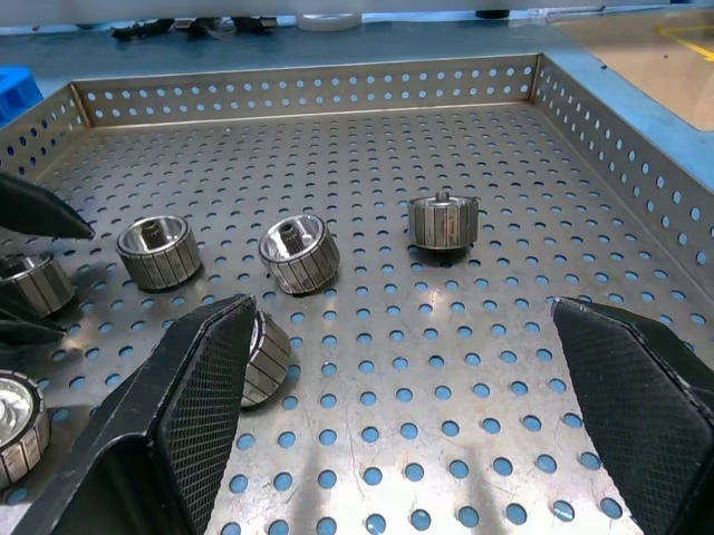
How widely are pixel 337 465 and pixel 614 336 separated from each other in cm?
10.7

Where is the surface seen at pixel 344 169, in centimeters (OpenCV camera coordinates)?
(-0.3, -7.0, 30.8)

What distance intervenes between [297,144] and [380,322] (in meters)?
0.19

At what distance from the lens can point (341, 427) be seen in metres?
0.16

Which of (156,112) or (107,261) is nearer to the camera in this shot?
(107,261)

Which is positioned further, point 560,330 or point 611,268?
point 611,268

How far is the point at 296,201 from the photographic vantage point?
0.28 metres

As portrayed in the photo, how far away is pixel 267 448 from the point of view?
159 mm

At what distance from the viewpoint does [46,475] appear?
0.15m

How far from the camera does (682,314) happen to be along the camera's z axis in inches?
7.65

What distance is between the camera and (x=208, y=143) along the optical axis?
0.36 metres

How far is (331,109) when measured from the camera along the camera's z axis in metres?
0.39

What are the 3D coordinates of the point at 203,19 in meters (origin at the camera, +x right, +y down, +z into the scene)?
(-0.213, -0.367, 0.638)

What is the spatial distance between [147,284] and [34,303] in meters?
0.05

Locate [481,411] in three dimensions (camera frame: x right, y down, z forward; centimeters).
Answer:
(5.0, 5.4, 16.5)

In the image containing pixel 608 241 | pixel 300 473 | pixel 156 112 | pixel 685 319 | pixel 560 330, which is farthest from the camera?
pixel 156 112

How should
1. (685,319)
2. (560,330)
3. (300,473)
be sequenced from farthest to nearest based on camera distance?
1. (685,319)
2. (300,473)
3. (560,330)

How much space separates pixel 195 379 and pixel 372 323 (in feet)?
0.45

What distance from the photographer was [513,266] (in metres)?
0.23

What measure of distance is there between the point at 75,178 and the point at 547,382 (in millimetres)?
338

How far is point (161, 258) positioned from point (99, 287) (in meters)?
0.05

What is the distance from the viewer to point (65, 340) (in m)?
0.20
